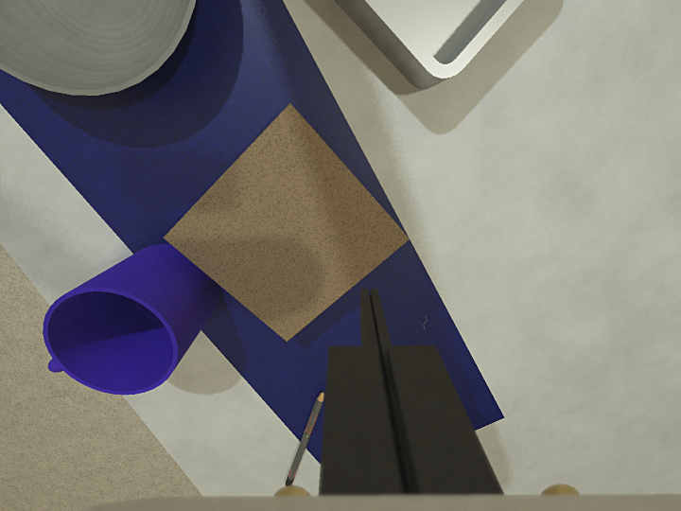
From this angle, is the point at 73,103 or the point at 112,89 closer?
the point at 112,89

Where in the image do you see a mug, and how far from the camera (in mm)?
(124, 328), 258 mm

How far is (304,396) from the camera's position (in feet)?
1.068

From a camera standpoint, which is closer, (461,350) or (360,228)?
(360,228)

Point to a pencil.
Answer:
(305, 438)

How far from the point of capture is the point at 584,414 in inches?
13.71

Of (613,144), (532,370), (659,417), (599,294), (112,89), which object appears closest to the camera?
(112,89)

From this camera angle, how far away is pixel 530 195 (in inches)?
10.26

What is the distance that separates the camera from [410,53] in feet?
0.610

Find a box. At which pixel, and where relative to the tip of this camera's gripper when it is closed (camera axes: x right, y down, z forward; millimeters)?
(287, 227), offset (-49, -42, 90)

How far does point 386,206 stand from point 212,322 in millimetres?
191

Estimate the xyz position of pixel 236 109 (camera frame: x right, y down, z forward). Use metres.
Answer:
(-0.076, -0.108, 0.230)

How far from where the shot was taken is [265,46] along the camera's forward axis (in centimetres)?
21.7

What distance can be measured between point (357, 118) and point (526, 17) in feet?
0.437

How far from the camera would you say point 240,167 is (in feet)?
0.673

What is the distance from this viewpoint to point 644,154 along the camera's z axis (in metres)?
0.252

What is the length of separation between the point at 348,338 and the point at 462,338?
4.46 inches

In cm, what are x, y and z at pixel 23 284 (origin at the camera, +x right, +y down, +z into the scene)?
(-127.4, 11.6, 125.1)

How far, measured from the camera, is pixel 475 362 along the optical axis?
12.52 inches

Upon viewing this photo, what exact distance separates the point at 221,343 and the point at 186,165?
166 mm
